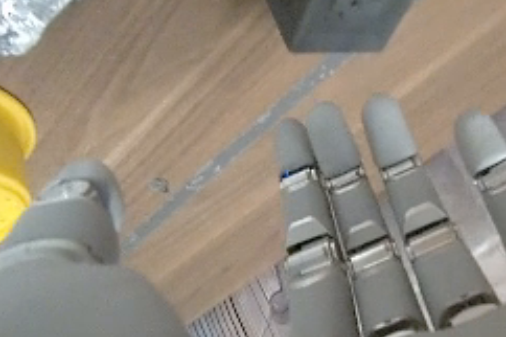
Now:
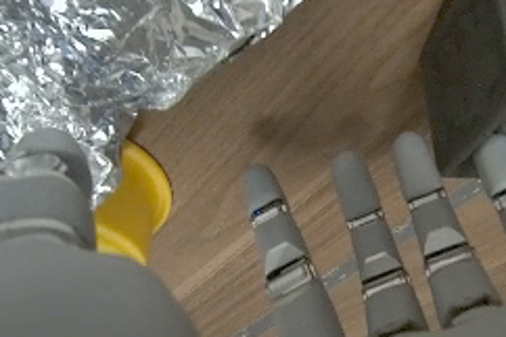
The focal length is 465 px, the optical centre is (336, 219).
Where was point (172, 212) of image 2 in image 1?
[38, 140]
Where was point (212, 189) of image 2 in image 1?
[76, 111]
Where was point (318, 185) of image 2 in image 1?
[184, 88]
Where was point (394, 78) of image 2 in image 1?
out of view
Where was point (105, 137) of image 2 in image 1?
out of view
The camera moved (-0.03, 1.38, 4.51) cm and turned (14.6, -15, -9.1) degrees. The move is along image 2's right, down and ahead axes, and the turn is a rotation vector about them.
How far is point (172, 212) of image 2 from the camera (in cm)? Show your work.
In image 1: (38, 140)
Lens distortion: small, but non-square pixels can throw off triangulation
Depth ≈ 25.5 cm
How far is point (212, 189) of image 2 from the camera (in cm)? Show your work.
In image 1: (76, 111)
Lens distortion: small, but non-square pixels can throw off triangulation
Depth ≈ 24.7 cm
